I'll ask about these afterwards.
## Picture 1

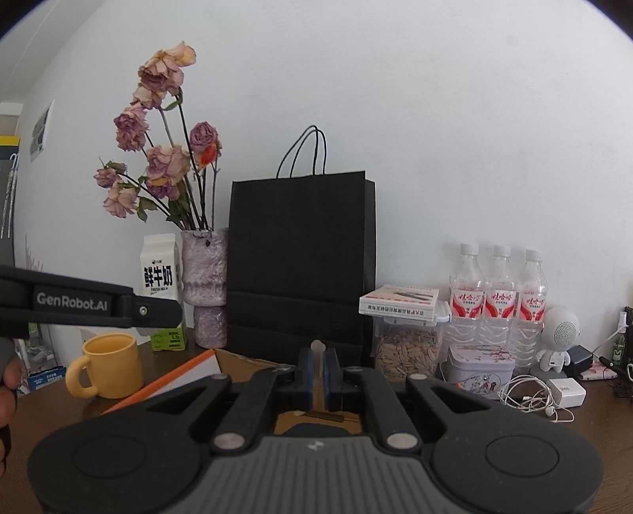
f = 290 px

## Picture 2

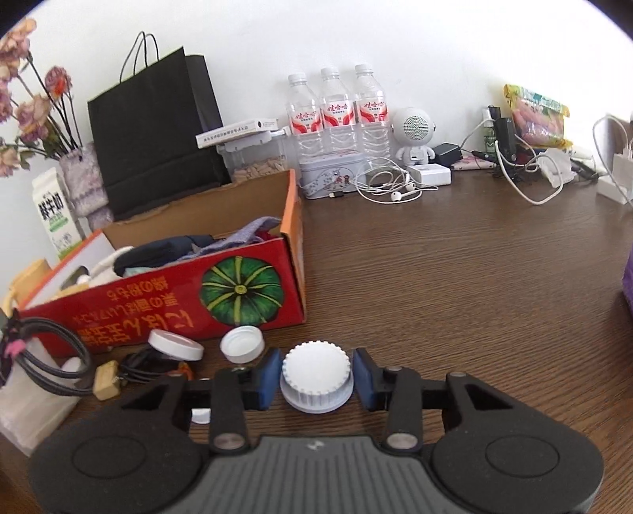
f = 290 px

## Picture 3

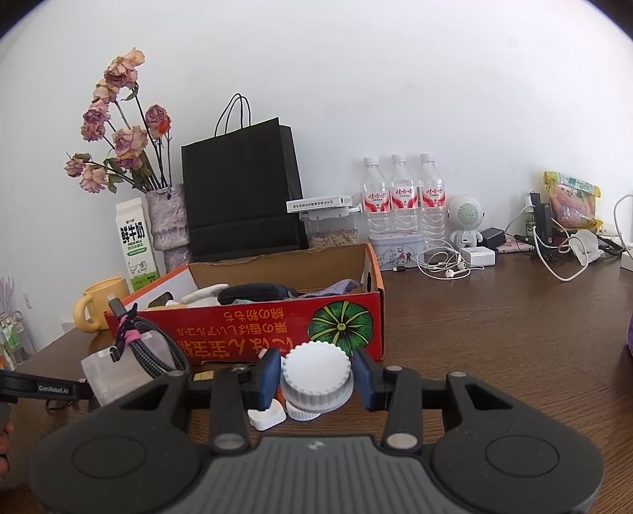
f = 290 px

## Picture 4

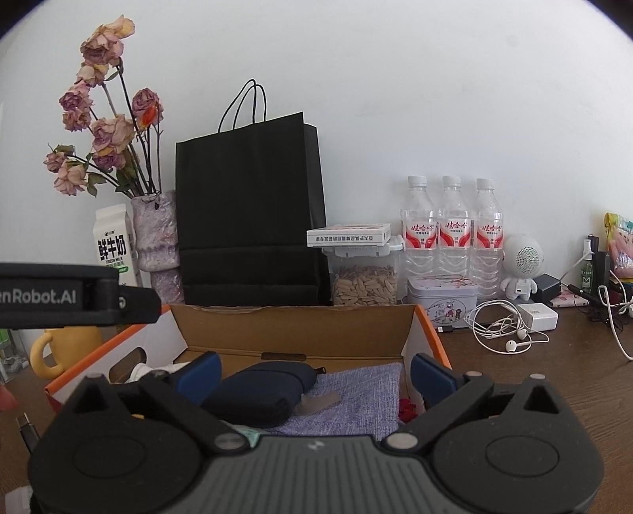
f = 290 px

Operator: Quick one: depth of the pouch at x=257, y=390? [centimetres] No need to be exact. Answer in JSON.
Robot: {"result_cm": 20}
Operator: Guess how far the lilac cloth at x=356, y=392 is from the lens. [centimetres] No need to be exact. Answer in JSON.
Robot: {"result_cm": 24}
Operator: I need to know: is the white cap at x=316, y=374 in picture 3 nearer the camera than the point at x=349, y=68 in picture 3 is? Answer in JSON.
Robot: {"result": true}
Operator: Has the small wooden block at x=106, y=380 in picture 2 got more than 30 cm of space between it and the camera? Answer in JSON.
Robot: {"result": false}
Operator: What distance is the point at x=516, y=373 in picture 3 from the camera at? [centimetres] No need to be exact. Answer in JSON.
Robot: {"result_cm": 21}
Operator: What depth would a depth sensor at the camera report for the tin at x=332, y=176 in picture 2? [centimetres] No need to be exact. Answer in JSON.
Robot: {"result_cm": 45}
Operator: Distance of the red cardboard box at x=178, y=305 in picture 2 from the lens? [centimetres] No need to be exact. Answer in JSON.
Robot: {"result_cm": 20}
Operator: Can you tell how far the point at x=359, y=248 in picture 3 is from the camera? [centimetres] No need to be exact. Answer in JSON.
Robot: {"result_cm": 46}
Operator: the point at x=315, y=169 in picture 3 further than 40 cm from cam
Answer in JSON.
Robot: {"result": true}
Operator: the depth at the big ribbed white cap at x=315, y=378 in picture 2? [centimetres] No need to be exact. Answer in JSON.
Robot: {"result_cm": 12}
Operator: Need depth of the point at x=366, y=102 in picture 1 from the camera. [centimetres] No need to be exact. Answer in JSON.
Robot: {"result_cm": 49}
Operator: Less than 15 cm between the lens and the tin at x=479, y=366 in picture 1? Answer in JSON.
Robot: {"result": false}
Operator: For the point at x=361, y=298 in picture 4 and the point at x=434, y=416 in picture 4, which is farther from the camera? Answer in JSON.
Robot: {"result": "point at x=361, y=298 in picture 4"}
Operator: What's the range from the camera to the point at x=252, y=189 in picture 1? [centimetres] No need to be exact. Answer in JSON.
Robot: {"result_cm": 49}
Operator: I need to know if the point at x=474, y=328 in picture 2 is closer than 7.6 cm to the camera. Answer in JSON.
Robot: {"result": false}
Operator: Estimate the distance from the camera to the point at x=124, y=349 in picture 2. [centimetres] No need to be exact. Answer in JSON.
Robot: {"result_cm": 22}
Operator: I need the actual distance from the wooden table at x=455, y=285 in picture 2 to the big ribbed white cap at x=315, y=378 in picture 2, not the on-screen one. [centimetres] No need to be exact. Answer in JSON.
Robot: {"result_cm": 16}
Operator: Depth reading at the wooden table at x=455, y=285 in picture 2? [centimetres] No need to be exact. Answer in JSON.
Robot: {"result_cm": 22}
